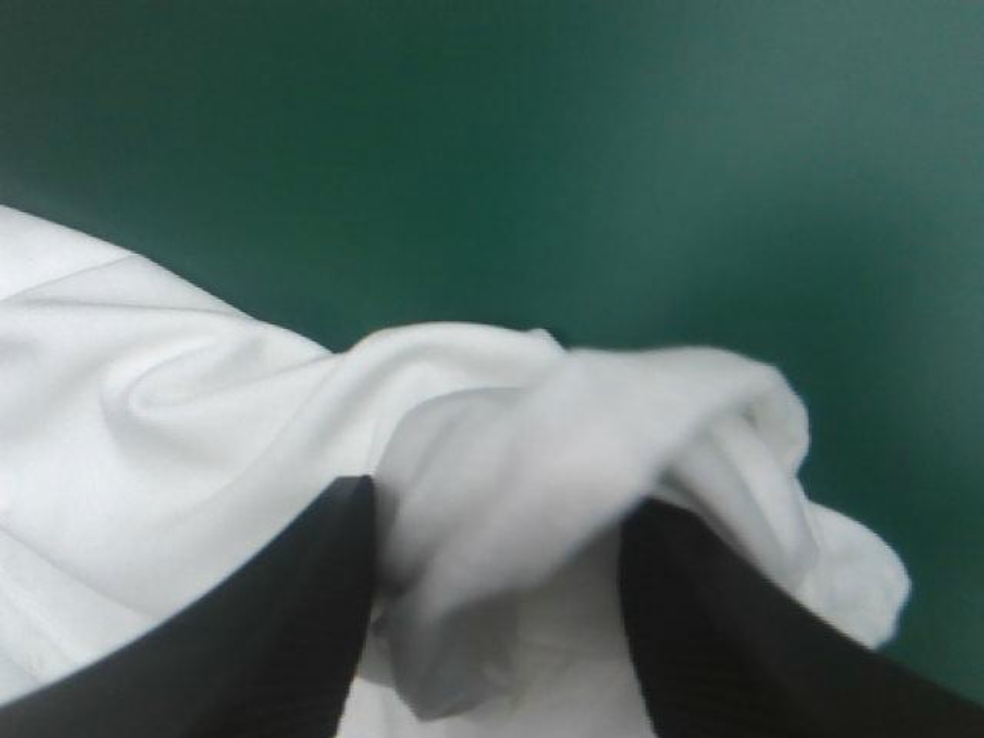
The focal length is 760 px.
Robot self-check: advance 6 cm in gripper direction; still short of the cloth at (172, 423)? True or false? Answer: false
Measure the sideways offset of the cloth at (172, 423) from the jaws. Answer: left 7.0 cm
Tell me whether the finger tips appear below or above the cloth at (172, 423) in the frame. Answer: below
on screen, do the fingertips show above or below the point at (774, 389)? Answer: below
